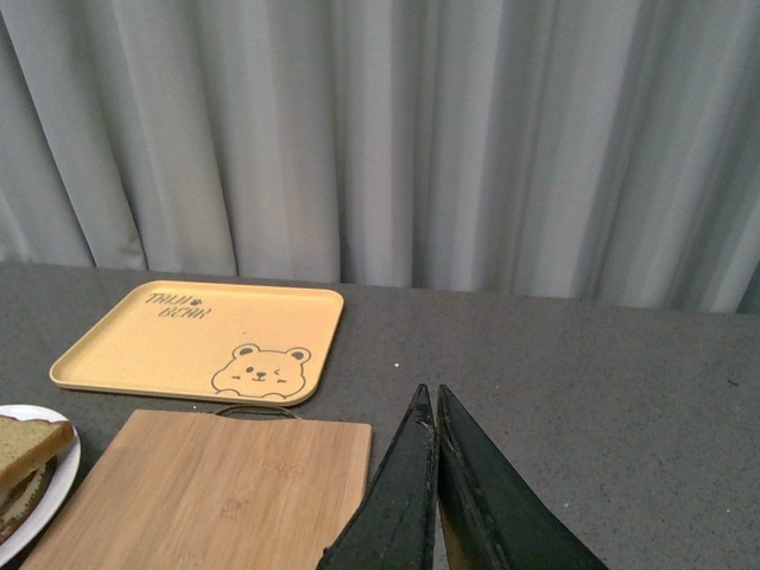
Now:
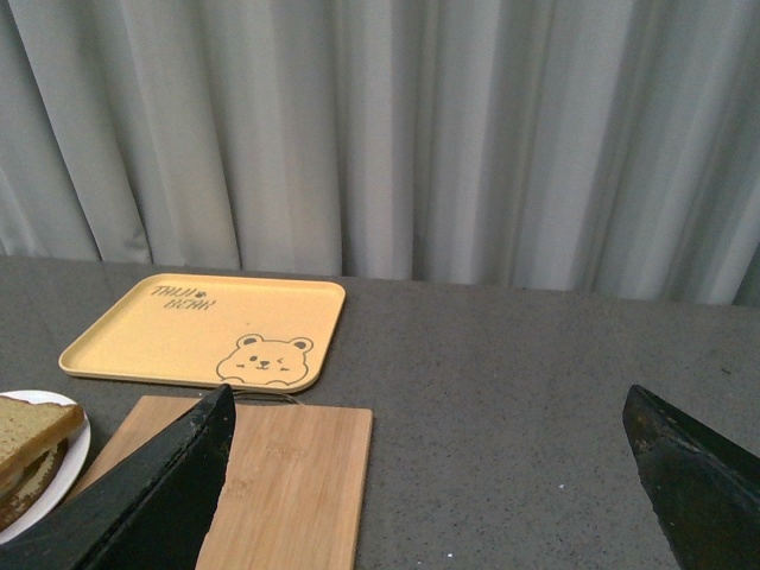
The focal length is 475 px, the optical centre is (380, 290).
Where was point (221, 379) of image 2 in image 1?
[216, 391]
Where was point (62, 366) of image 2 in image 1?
[53, 378]
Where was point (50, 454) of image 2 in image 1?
[37, 473]
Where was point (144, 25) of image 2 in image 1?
[137, 28]
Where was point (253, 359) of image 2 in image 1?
[249, 370]
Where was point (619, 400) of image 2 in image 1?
[624, 413]
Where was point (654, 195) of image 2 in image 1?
[659, 201]
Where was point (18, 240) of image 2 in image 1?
[11, 246]
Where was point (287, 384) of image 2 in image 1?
[284, 396]
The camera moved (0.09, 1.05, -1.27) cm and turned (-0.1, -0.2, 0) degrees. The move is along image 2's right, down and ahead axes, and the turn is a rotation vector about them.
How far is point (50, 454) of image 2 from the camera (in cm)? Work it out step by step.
In image 1: (37, 473)
Lens distortion: small
Corrected for the turn = (37, 473) rotated by (0.1, 0.2, 0) degrees = (40, 472)
Disparity in y = 472 − 454 = 18 px
Pixels from centre = 472 − 290 = 182 px
Depth = (focal length × move down − pixels from centre × move ahead) / disparity = (475 × 1.05 − 182 × (-1.27)) / 18 = (498.75 − (-231.14)) / 18 = 729.89 / 18 = 40.5 cm
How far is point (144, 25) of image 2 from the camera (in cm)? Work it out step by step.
In image 1: (137, 28)
Lens distortion: small
Corrected for the turn = (137, 28) rotated by (0.1, 0.2, 0) degrees = (139, 27)
Disparity in x = 139 − 144 = -5 px, too small to triangulate
Estimated depth ≈ 55.8 cm
